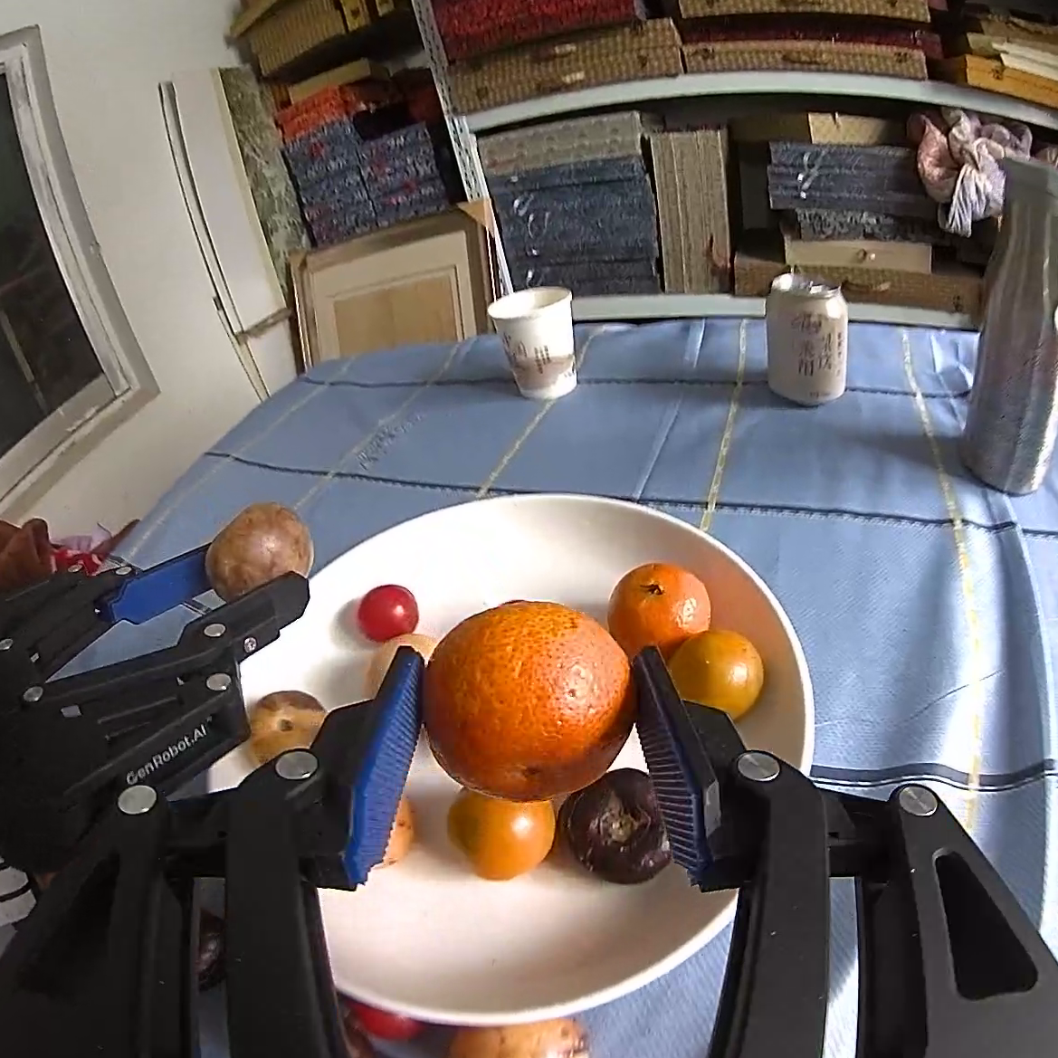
the white plate at 433,941 or the can at 805,309 nearer camera = white plate
the paper cup at 534,320 distance from the white plate at 433,941 (meters) = 0.419
the paper cup at 534,320 aperture needed (meters) = 0.058
the paper cup at 534,320 depth (from camera) (meters) = 0.432
